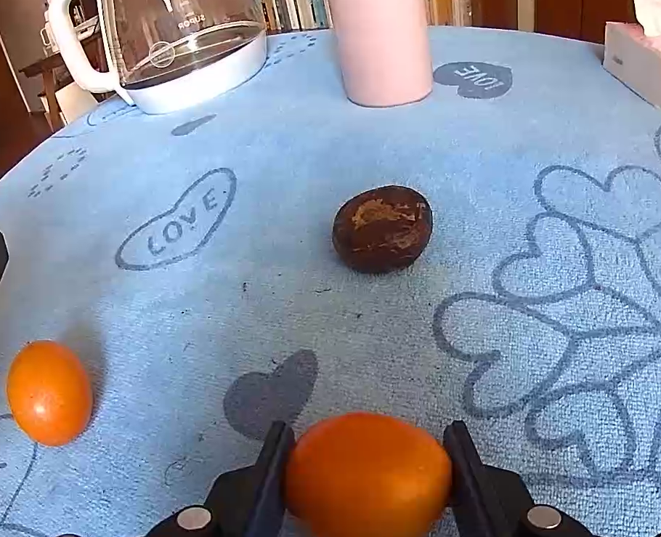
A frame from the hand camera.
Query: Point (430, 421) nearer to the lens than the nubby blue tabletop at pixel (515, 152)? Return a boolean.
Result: true
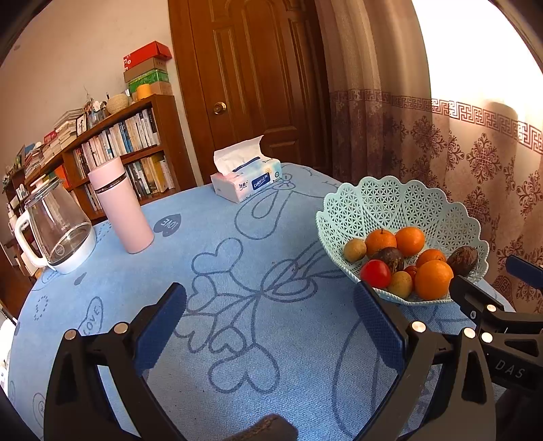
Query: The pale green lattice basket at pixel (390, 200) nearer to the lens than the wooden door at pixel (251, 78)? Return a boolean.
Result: true
